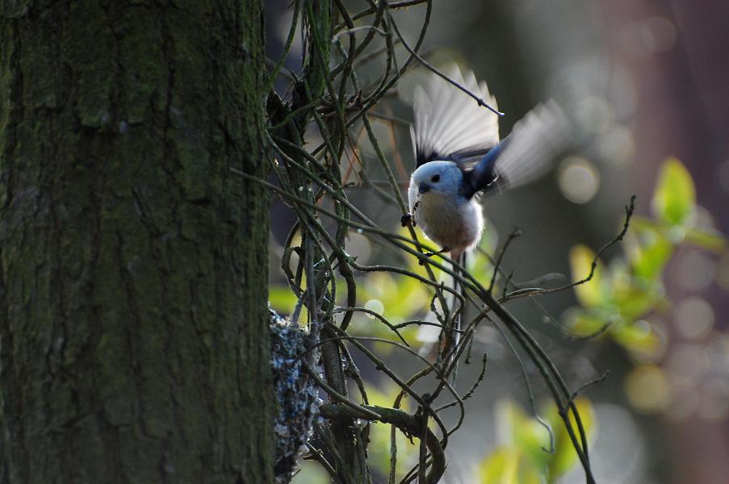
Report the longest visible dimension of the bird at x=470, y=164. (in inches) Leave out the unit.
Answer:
5.4
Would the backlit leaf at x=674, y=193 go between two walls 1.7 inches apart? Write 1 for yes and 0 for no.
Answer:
1
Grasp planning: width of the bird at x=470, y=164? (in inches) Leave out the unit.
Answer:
2.5
